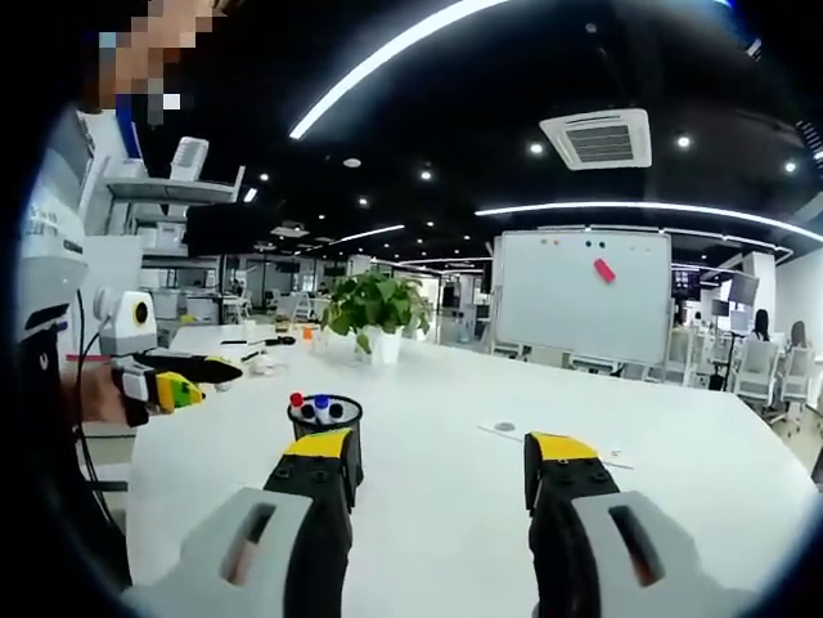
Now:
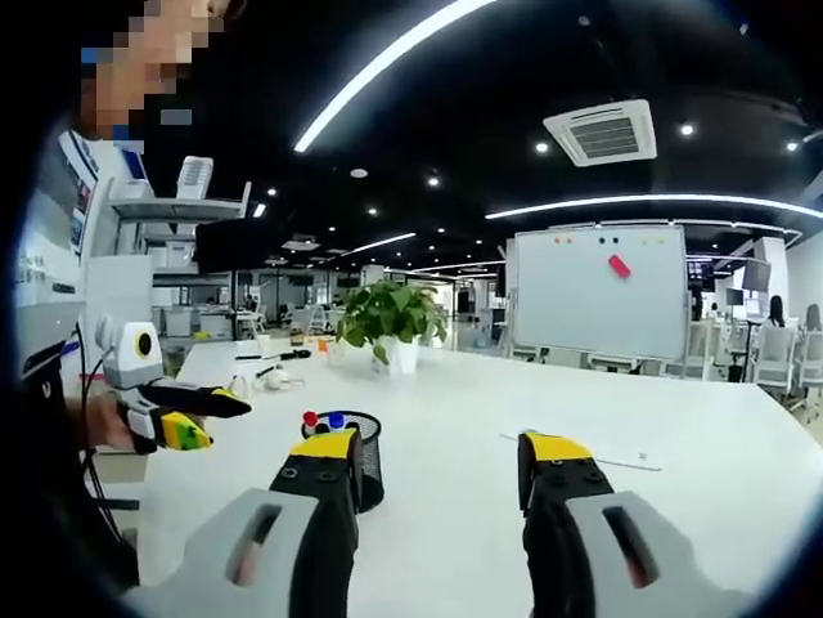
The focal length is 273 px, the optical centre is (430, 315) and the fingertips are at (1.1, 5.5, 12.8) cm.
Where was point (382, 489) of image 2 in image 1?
[362, 472]
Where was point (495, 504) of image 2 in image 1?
[480, 495]
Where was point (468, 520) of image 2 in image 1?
[449, 507]
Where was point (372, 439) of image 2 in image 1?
[353, 422]
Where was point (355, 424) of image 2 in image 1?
[338, 407]
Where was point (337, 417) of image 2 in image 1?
[322, 399]
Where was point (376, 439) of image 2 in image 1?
[357, 423]
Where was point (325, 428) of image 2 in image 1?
[311, 409]
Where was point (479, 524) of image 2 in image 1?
[460, 511]
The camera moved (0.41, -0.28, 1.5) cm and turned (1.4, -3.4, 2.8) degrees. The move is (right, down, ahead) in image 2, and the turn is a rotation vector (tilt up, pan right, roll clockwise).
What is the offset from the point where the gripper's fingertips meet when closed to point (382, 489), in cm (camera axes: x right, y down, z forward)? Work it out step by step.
Same point in image 1: (362, 472)
Lens distortion: too large to triangulate
Depth ≈ 27.3 cm
Right of the camera ≈ -5.7 cm
Down from the camera ≈ 20.7 cm
Offset = (right, down, depth) - fingertips = (-5.7, 20.7, 27.3) - (1.1, 5.5, 12.8) = (-6.8, 15.2, 14.5) cm
Is that point where the fingertips would close? no
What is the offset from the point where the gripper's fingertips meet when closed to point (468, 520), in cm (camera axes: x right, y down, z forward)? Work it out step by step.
Same point in image 1: (449, 507)
Lens distortion: too large to triangulate
Depth ≈ 23.2 cm
Right of the camera ≈ 4.1 cm
Down from the camera ≈ 22.2 cm
Offset = (right, down, depth) - fingertips = (4.1, 22.2, 23.2) - (1.1, 5.5, 12.8) = (3.0, 16.7, 10.4) cm
Is that point where the fingertips would close? no
